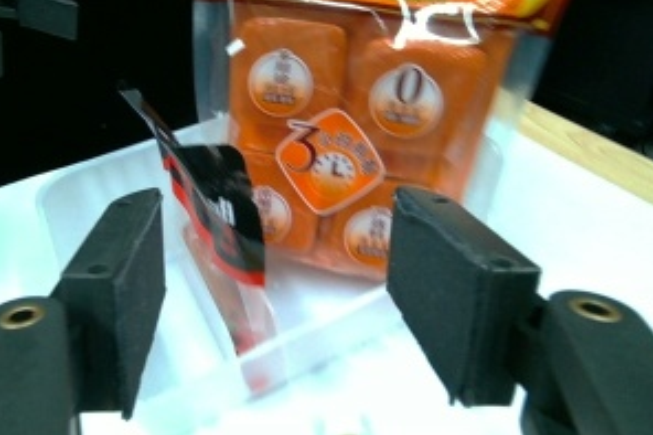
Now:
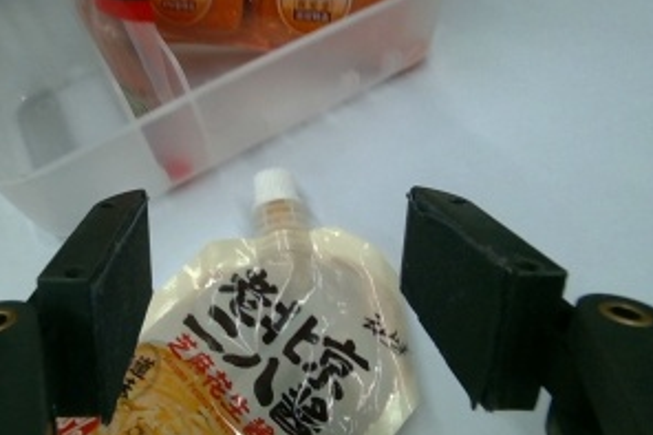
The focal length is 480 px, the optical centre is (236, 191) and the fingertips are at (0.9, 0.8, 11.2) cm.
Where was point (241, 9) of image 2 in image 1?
[313, 238]
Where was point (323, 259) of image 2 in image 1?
out of view
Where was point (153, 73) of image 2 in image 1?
[251, 311]
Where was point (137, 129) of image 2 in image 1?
[238, 364]
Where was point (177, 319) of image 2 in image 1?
out of view
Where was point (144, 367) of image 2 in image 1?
out of view
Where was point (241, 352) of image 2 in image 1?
out of view
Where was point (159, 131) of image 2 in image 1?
[253, 363]
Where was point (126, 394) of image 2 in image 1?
out of view
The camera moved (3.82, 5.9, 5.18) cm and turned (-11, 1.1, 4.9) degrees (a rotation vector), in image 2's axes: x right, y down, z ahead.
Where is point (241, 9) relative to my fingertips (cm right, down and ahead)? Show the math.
Match in image 1: (313, 238)
Lens distortion: small
Without the rotation = (313, 238) rotated by (11, -1.1, -4.9) degrees = (303, 139)
Parallax in y = 139 − 9 = 130 px
Pixels from centre = 139 − 191 = -52 px
Depth = (focal length × move down − pixels from centre × move ahead) / parallax = (480 × 5.9 − (-52) × 5.18) / 130 = (2832 − (-269.36)) / 130 = 3101.36 / 130 = 23.9 cm
Right of the camera = (x − centre x) × depth / focal length = (241 − 236) × 23.9 / 480 = 0.2 cm
Down from the camera = (y − centre y) × depth / focal length = (9 − 191) × 23.9 / 480 = -9.1 cm
Offset = (right, down, depth) − fingertips = (0.2, -9.1, 23.9) − (0.9, 0.8, 11.2) = (-0.7, -9.9, 12.7) cm
Between the fingers? no
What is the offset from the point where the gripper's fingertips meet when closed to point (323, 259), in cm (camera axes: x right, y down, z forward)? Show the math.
Match in image 1: out of view, so can't triangulate
Estimated depth ≈ 17.3 cm
Right of the camera = (x − centre x) × depth / focal length = (323 − 236) × 17.3 / 480 = 3.1 cm
Down from the camera = (y − centre y) × depth / focal length = (259 − 191) × 17.3 / 480 = 2.5 cm
Offset = (right, down, depth) − fingertips = (3.1, 2.5, 17.3) − (0.9, 0.8, 11.2) = (2.2, 1.7, 6.1) cm
Between the fingers? no
